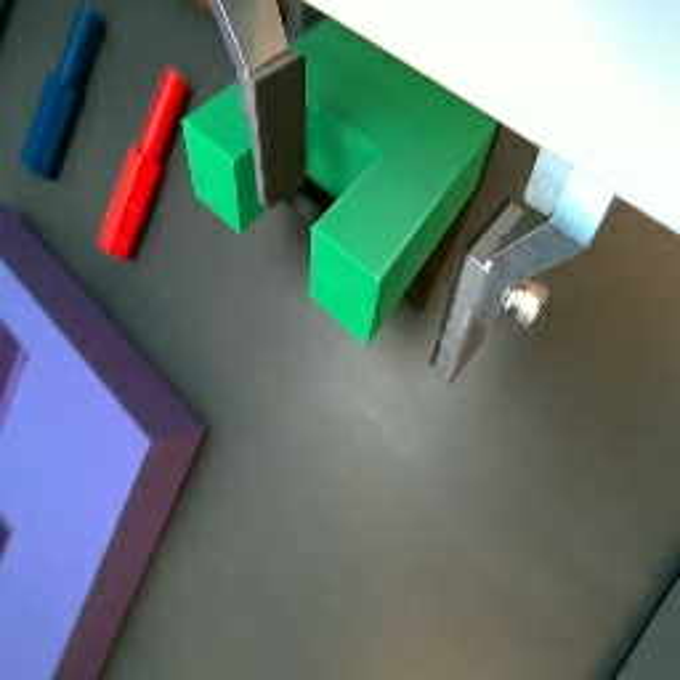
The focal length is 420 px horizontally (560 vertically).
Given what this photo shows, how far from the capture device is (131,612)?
0.291 m

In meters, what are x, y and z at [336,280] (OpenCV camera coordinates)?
(0.002, -0.018, 0.160)

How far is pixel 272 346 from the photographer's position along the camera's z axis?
0.261 meters

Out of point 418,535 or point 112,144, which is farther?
point 112,144

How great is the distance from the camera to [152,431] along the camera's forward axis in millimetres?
232

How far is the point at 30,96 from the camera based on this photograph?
0.339m

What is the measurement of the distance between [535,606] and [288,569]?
137 millimetres

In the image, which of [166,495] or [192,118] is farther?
[166,495]

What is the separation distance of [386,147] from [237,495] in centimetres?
18.3

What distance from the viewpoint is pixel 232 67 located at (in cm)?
27.6

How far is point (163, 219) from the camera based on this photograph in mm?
291

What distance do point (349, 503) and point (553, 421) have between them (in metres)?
0.115

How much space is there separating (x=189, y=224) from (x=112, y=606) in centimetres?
19.6

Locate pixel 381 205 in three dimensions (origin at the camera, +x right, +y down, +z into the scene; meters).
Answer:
(0.019, -0.040, 0.161)

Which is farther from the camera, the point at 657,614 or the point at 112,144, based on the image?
the point at 112,144

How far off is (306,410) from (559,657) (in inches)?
6.38

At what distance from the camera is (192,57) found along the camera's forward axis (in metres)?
0.287

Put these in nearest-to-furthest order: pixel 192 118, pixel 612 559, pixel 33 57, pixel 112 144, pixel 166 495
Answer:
pixel 192 118
pixel 612 559
pixel 166 495
pixel 112 144
pixel 33 57

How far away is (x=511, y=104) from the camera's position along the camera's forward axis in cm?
7.1

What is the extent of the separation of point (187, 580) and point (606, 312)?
0.276 meters

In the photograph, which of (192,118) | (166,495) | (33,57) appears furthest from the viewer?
(33,57)

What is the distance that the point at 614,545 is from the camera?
19.9cm

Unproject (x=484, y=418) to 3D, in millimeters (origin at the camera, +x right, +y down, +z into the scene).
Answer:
(81, 30, 220)
